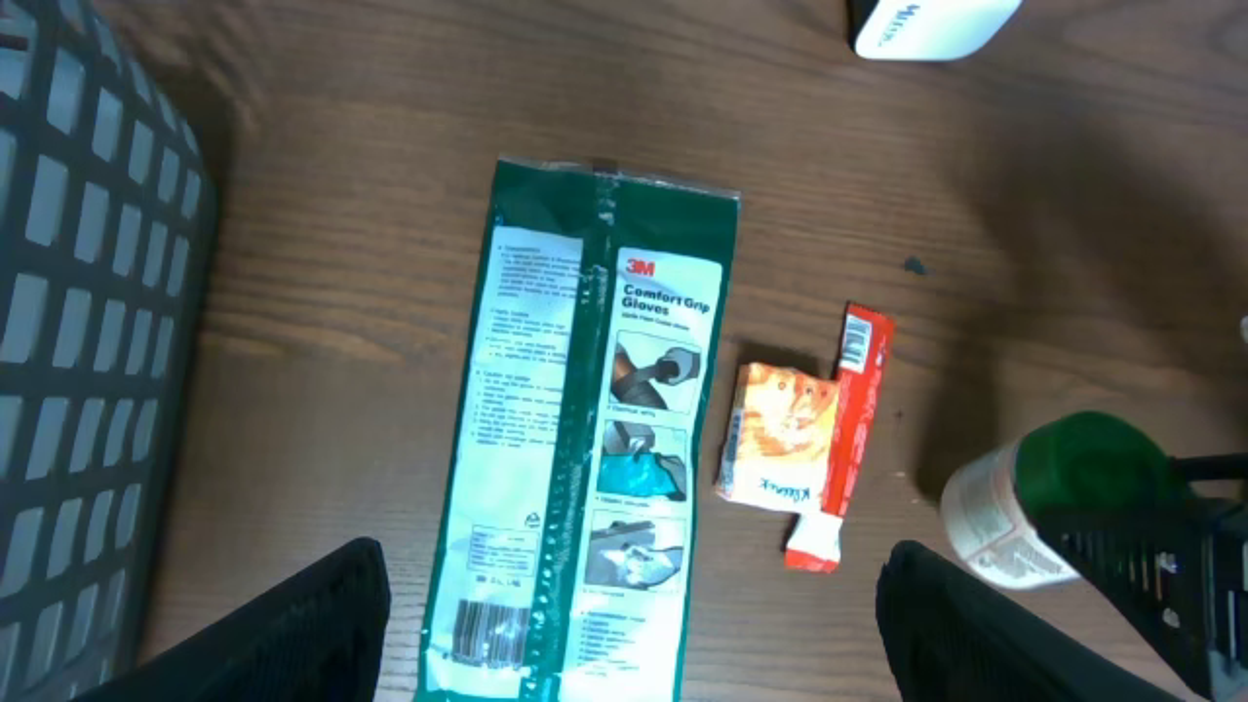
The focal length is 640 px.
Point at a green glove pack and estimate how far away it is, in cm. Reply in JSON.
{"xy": [587, 429], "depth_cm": 33.3}
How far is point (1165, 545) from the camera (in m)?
0.214
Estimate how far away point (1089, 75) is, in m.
0.426
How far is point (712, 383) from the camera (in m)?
0.363
